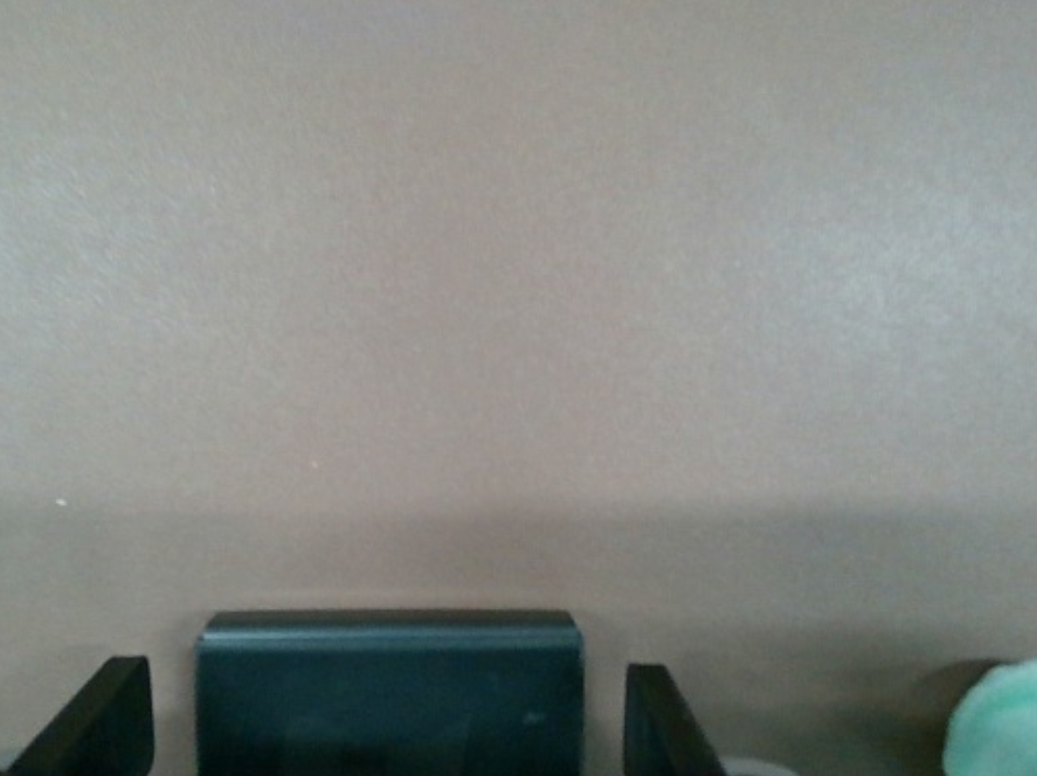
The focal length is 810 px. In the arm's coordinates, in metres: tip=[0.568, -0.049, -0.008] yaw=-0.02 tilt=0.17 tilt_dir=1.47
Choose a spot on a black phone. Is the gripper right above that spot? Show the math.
Black phone: pixel (388, 741)
Where the gripper would land: (395, 683)
Offset right in the image ≈ -0.001 m
Offset up in the image ≈ -0.007 m
Image right, in the arm's axes = (cos(yaw), sin(yaw)) = (cos(-0.02), sin(-0.02)) = (1.000, -0.020)
Image up, in the arm's axes = (-sin(yaw), cos(yaw)) = (0.020, 1.000)
Move = offset right × image right + offset up × image up = -0.001 × (1.000, -0.020) + (-0.007) × (0.020, 1.000) = (-0.001, -0.007) m
Target = tip + move = (0.568, -0.049) + (-0.001, -0.007) = (0.567, -0.056) m
Distance to move = √((-0.001)² + (-0.007)²) = 0.007 m
Lined up (within 0.02 m)? 0.007 < 0.02, so yes
